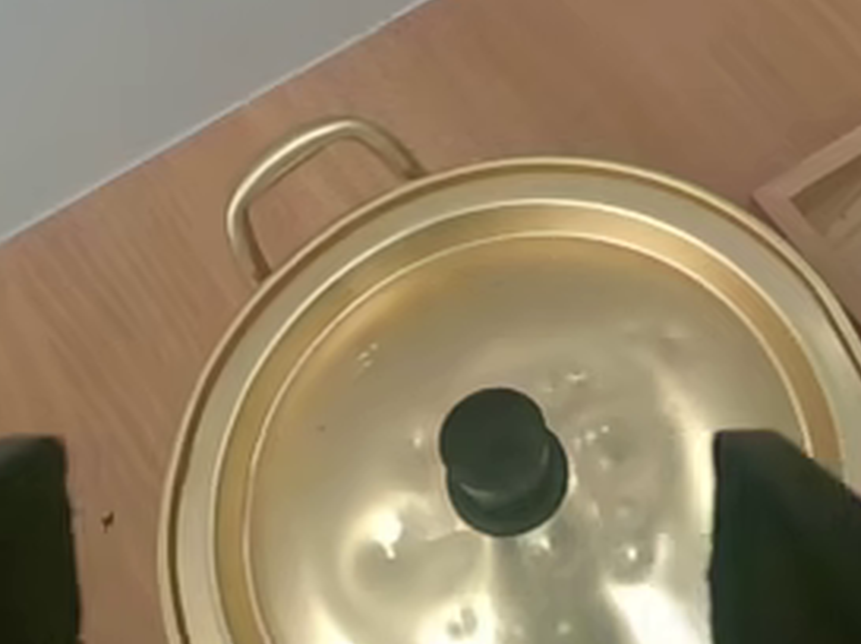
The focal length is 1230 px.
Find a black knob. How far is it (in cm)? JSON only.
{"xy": [503, 456], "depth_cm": 25.6}
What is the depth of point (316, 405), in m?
0.30
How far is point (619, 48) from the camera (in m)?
0.43
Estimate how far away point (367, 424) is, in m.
0.29
